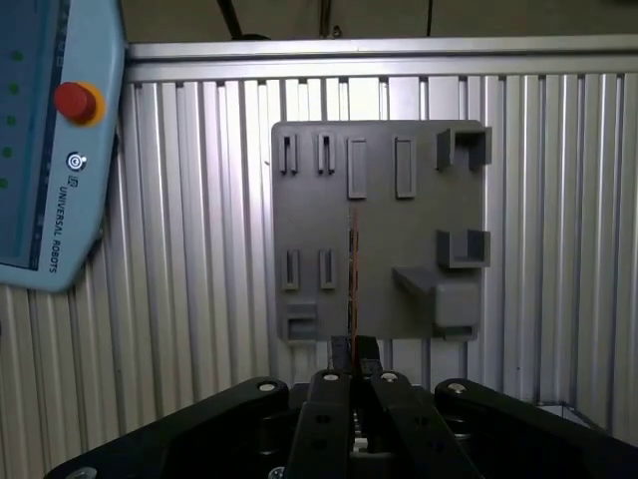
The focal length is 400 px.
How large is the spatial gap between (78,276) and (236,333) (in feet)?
0.550

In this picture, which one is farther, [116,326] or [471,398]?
[116,326]

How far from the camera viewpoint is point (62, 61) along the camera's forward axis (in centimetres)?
33.6

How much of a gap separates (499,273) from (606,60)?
23.5 cm

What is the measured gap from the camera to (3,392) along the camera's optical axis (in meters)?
0.401

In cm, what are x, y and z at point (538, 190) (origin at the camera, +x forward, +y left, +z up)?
(39.6, -22.2, 5.4)

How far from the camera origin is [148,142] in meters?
0.381

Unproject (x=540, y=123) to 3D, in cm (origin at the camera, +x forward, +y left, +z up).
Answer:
(39.1, -22.2, 12.1)

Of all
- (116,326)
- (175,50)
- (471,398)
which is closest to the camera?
(471,398)

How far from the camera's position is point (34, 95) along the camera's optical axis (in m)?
0.341

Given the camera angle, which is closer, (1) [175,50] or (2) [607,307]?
(1) [175,50]

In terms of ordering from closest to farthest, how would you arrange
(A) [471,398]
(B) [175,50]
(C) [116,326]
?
(A) [471,398], (B) [175,50], (C) [116,326]

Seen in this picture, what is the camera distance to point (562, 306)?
40.4cm

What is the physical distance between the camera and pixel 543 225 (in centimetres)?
39.6

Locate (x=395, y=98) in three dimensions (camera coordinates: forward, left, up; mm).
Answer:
(383, -74, 142)

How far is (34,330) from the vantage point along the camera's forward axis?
39.8cm

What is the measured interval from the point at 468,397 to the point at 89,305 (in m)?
0.395

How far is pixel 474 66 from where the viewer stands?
383 mm

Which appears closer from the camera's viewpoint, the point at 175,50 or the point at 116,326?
the point at 175,50

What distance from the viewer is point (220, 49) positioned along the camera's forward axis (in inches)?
14.74

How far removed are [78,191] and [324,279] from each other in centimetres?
23.4

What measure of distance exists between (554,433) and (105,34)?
402mm

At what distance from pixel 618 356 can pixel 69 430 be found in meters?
0.579
